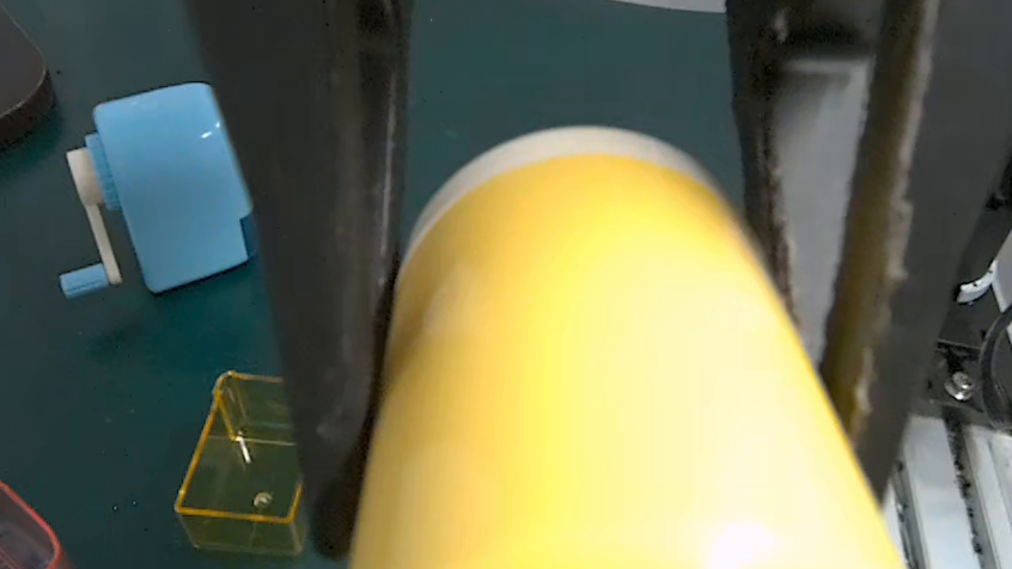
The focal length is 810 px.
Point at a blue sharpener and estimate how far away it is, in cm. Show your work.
Location: (169, 187)
Edge pixels: (148, 93), (157, 293)
Size in pixels = √((157 - 148)² + (293 - 93)²) = 200 px
Physical size ≈ 8.9 cm
Distance = focal length · physical size / size in pixels = 810 · 8.9 / 200 = 36.0 cm
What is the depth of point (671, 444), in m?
0.063
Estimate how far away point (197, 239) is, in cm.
38.2
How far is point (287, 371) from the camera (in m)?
0.079
